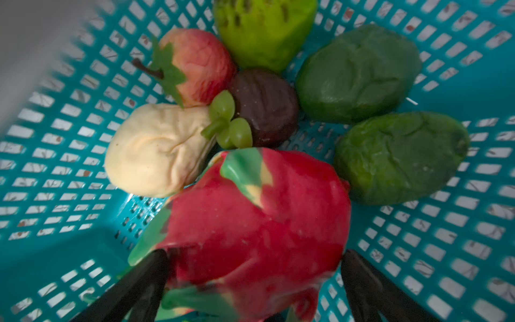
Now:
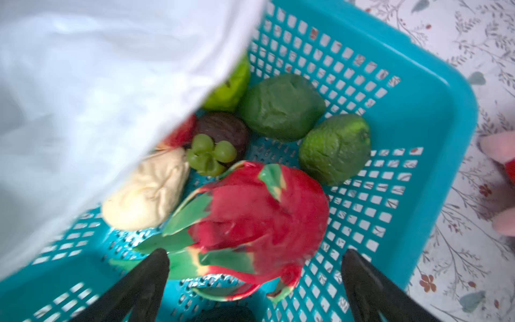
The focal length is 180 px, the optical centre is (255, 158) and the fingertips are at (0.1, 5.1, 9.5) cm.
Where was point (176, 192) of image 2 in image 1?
[197, 155]
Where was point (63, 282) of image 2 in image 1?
[71, 258]
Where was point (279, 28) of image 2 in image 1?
out of view
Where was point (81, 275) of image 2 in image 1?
[92, 252]
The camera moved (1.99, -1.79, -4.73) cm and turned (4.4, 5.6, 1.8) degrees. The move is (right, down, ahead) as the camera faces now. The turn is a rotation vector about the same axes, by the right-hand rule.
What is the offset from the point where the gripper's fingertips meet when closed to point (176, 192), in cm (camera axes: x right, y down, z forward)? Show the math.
In image 1: (197, 155)
Lens distortion: small, but non-square pixels can throw off triangulation
Depth by eye: about 20.9 cm
Right of the camera: about -9.2 cm
Down from the camera: about 3.6 cm
From the fingertips = (right, down, depth) - fingertips = (-9.2, 3.6, 20.9) - (0.1, 5.1, 9.5) = (-9.3, -1.5, 11.4) cm
Would closing now pinch that exact spot? no
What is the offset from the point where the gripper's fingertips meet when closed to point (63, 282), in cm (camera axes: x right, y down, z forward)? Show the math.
In image 1: (71, 258)
Lens distortion: small
Without the rotation = (71, 258) rotated by (-4.4, -5.6, -1.8) degrees = (23, 298)
Disparity in x = 23 - 63 = -40 px
Pixels from centre = 23 - 255 = -232 px
Depth = (focal length * move right - pixels from centre * move ahead) / disparity = (180 * 1.99 - (-232) * (-4.73)) / (-40) = (358.2 - 1097.36) / (-40) = -739.16 / (-40) = 18.5 cm
Right of the camera: about -19.7 cm
Down from the camera: about 11.9 cm
From the fingertips = (right, down, depth) - fingertips = (-19.7, 11.9, 18.5) - (0.1, 5.1, 9.5) = (-19.8, 6.8, 9.0) cm
Would closing now pinch that exact spot? no
